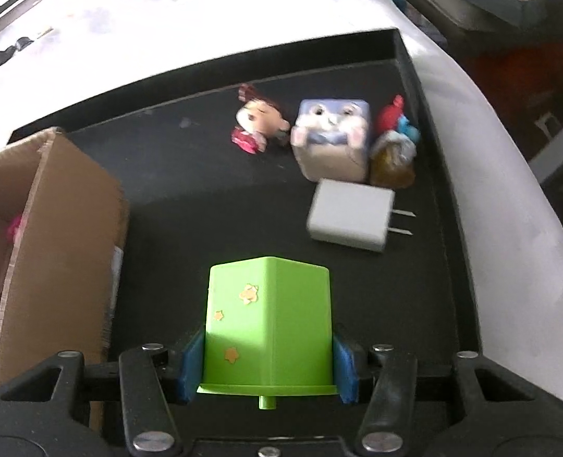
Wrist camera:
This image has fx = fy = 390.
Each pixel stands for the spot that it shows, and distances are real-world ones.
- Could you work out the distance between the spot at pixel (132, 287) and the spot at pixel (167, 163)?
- 99 millimeters
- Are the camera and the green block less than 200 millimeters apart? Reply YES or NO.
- YES
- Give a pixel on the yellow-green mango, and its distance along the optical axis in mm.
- Not in this picture
